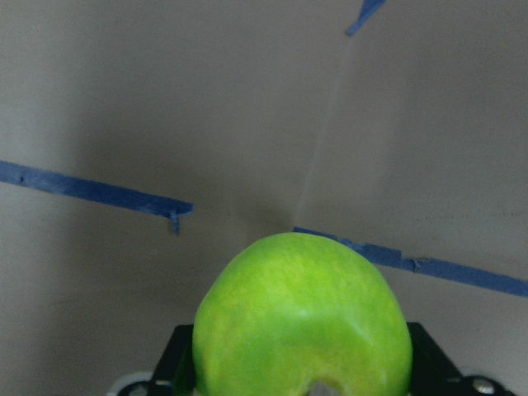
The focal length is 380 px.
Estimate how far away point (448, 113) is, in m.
0.185
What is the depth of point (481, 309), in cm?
21.0
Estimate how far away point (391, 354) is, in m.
0.125
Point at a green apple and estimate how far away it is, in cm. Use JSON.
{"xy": [299, 313], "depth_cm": 12.2}
